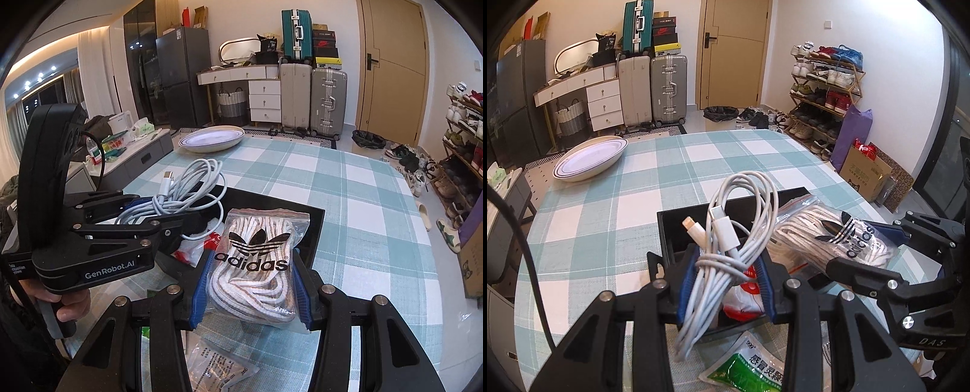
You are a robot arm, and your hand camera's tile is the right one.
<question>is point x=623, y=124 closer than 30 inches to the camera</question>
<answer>No.</answer>
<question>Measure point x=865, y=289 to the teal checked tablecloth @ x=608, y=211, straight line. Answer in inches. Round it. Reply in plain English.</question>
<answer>As the crow flies, point x=865, y=289 to the teal checked tablecloth @ x=608, y=211 is 13 inches.</answer>
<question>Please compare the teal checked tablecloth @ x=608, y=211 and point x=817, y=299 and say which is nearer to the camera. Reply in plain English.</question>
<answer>The nearer to the camera, of the teal checked tablecloth @ x=608, y=211 and point x=817, y=299, is point x=817, y=299.</answer>
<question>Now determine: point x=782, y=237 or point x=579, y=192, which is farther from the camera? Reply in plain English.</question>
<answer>Comparing point x=579, y=192 and point x=782, y=237, the more distant object is point x=579, y=192.</answer>
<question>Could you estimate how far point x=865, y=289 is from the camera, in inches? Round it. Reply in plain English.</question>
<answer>The range from the camera to point x=865, y=289 is 3 inches.</answer>
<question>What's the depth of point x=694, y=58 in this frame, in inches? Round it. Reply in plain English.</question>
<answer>Point x=694, y=58 sits 67 inches from the camera.</answer>
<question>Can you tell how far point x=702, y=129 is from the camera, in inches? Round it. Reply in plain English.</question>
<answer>From the look of it, point x=702, y=129 is 66 inches from the camera.</answer>
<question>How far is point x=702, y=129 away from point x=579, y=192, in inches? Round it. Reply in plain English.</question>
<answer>distance from point x=702, y=129 to point x=579, y=192 is roughly 61 inches</answer>
